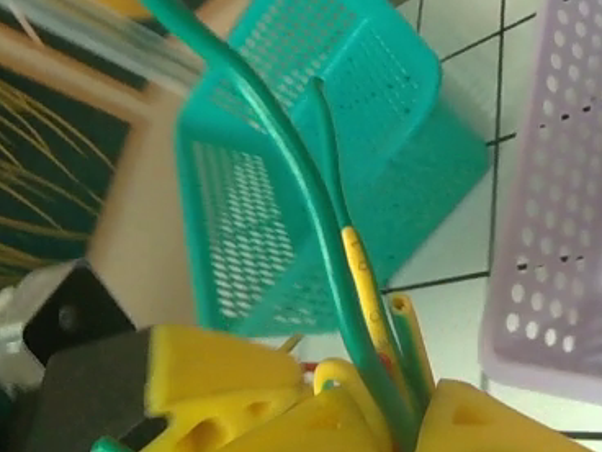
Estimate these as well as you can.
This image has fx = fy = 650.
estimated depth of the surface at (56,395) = 167 millimeters
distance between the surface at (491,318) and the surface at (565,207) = 81 millimeters
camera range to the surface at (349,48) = 674 millimeters
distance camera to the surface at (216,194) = 626 millimeters
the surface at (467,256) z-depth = 440 millimeters
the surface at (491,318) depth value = 302 millimeters
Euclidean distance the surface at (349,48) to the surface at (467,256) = 321 millimeters
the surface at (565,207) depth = 334 millimeters
